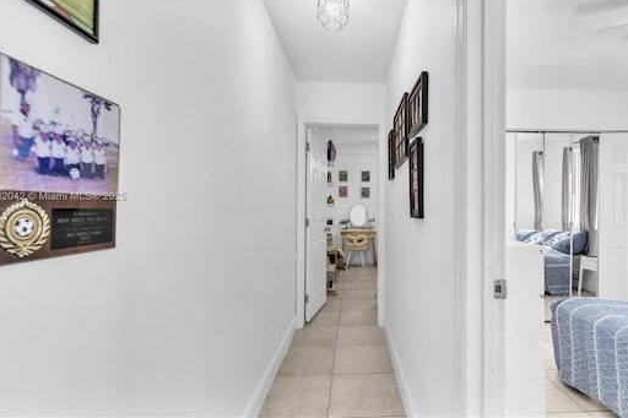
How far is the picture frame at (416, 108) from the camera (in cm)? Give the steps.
Opposite edges: (420, 73), (419, 131)
Physical size ≈ 29.9 cm
Size in the image = √((420 - 419)² + (131 - 73)²) = 58 px
Focal length ≈ 350 px
Depth = focal length · physical size / size in the image = 350 · 29.9 / 58 = 180.4 cm
